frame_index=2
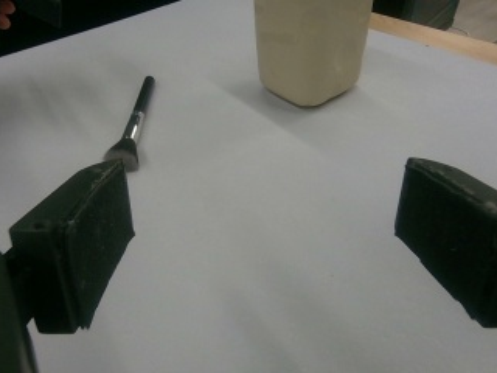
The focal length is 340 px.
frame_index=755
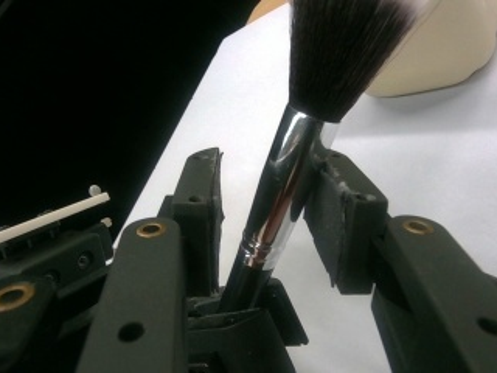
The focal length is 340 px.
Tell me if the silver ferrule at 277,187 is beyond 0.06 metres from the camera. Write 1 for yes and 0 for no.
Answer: 1
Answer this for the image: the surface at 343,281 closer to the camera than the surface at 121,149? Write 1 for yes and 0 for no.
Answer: 1
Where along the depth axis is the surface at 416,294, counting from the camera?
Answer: 0.061 metres
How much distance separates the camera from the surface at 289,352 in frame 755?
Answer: 0.196 metres
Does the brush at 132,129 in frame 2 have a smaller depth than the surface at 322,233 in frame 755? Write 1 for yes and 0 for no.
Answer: 0
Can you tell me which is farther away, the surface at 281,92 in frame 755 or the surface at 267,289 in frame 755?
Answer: the surface at 281,92 in frame 755
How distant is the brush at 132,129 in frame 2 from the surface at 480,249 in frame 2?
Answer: 0.286 metres
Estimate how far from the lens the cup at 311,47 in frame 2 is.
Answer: 0.275 metres
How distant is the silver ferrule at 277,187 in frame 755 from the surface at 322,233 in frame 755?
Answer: 0.018 metres
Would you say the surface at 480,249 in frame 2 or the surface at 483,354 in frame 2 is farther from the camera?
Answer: the surface at 483,354 in frame 2
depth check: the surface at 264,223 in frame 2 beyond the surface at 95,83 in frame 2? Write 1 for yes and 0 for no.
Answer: 0
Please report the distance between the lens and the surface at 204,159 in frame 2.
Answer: 0.282 metres
